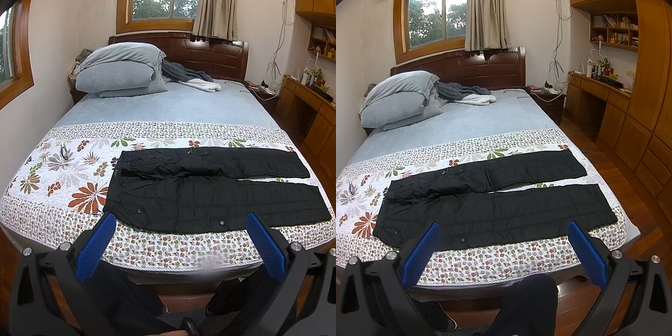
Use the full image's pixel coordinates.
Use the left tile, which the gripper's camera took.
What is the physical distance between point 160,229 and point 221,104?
1.076 m

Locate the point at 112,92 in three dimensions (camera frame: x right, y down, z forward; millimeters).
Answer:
(-494, -655, 1222)

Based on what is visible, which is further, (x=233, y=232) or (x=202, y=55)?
(x=202, y=55)

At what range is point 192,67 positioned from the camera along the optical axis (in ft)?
5.592

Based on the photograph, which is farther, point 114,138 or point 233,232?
point 114,138

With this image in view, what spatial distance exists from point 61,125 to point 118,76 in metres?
0.587

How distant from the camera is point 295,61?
1431 millimetres

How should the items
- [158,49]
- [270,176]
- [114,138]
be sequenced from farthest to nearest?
[158,49] > [114,138] > [270,176]

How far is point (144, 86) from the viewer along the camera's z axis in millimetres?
1207

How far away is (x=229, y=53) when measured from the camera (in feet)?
5.038

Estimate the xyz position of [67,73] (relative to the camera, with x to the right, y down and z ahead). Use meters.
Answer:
(-1.355, -1.229, 1.488)

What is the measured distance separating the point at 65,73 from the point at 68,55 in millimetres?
268

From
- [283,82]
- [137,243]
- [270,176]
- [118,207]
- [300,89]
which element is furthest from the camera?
[283,82]

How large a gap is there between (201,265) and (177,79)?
5.227 ft

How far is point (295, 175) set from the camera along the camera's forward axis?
0.594 metres

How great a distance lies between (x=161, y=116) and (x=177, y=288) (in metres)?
1.082

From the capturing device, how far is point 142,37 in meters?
1.485

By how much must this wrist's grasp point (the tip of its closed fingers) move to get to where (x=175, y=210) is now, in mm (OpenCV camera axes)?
(14, 104, 379)

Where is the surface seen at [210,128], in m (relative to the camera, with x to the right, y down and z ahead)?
(0.250, -0.240, 0.905)

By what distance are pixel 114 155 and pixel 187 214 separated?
454 millimetres

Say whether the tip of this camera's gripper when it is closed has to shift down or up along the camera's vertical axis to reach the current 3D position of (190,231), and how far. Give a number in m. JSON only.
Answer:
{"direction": "down", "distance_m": 0.161}

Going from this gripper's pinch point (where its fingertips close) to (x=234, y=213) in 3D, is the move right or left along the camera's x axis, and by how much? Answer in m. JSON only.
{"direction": "right", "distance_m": 0.214}

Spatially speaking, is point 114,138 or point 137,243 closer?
point 137,243

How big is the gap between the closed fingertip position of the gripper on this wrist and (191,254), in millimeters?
372

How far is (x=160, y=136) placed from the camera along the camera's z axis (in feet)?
2.814

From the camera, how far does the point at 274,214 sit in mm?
473

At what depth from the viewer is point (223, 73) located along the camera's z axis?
170.8 cm
